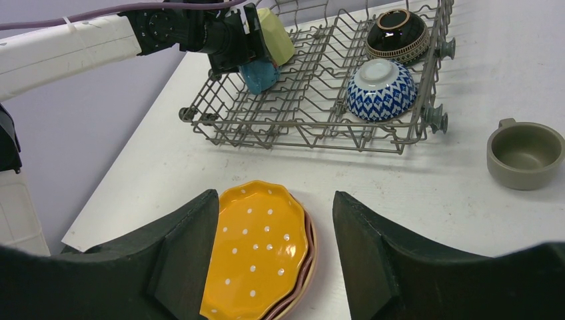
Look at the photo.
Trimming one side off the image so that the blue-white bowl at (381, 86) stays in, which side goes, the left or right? left
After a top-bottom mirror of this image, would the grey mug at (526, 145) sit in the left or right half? right
